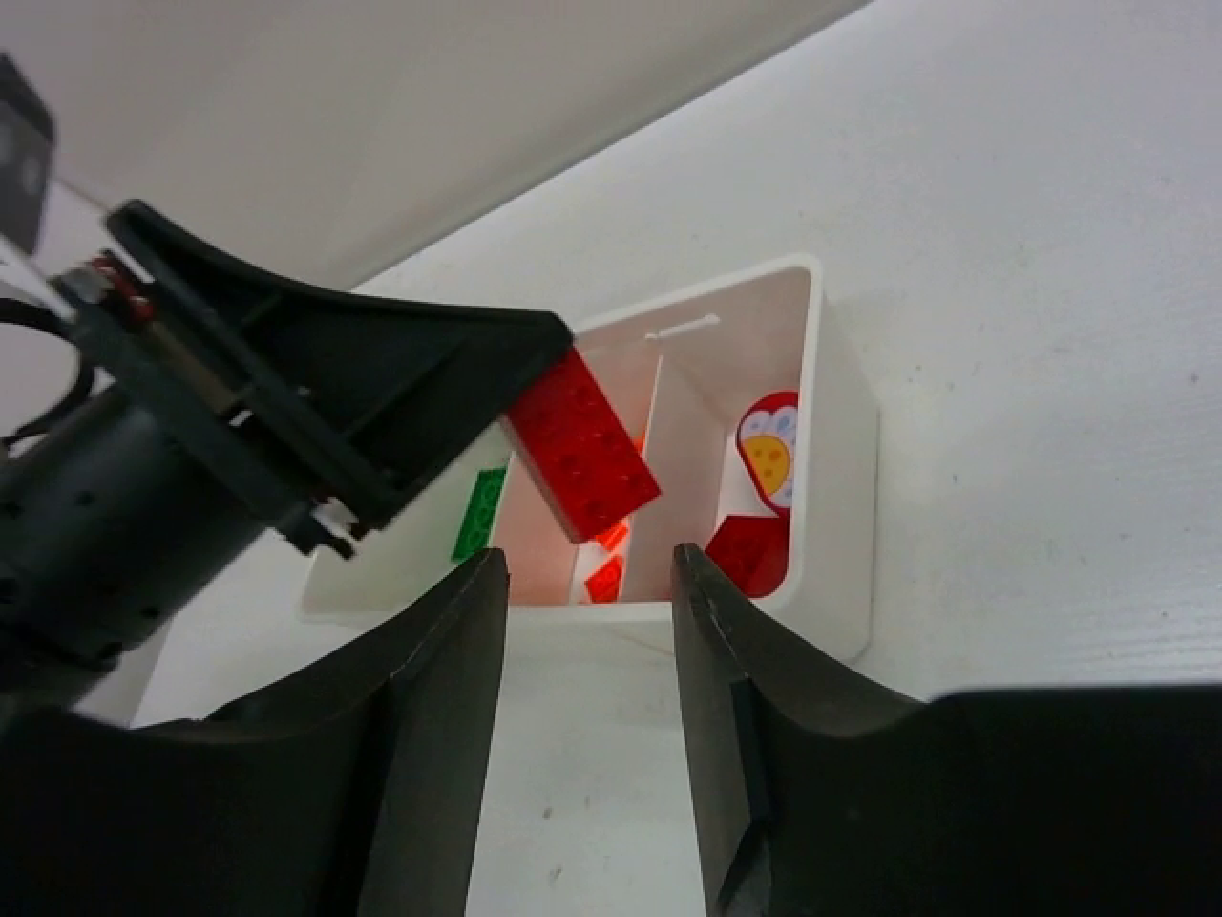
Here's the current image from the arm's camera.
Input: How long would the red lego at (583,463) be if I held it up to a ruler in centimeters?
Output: 5.0 cm
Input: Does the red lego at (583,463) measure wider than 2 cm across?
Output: Yes
